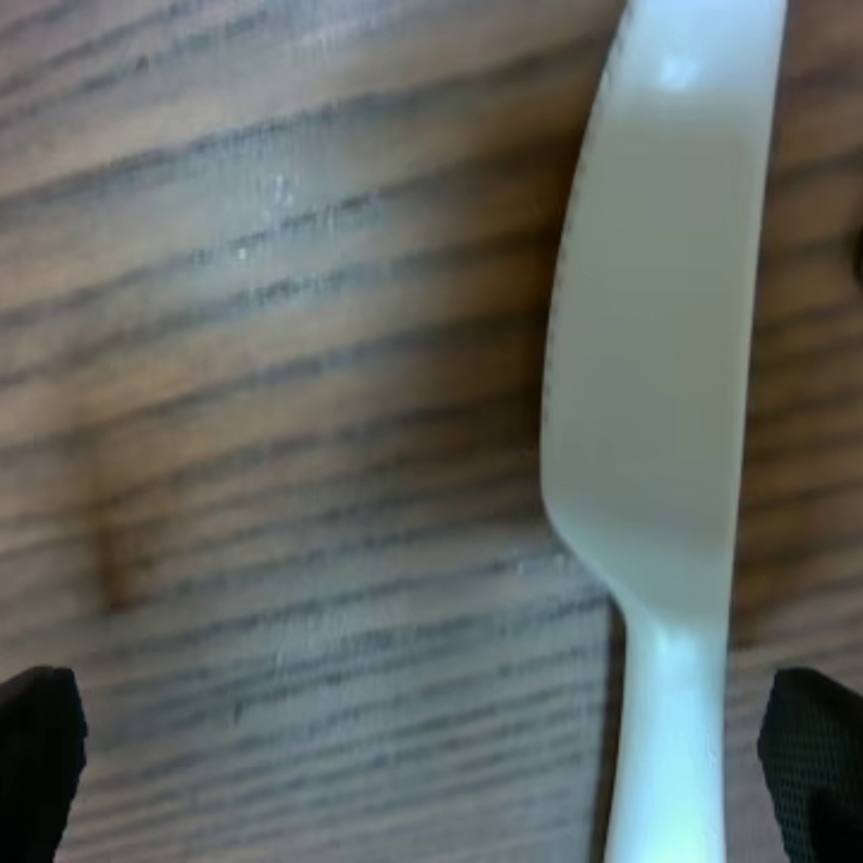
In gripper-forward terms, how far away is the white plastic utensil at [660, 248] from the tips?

0.013 meters

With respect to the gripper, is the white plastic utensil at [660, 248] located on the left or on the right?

Right

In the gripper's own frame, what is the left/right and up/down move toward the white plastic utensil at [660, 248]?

0.027 meters to the right, 0.054 meters up

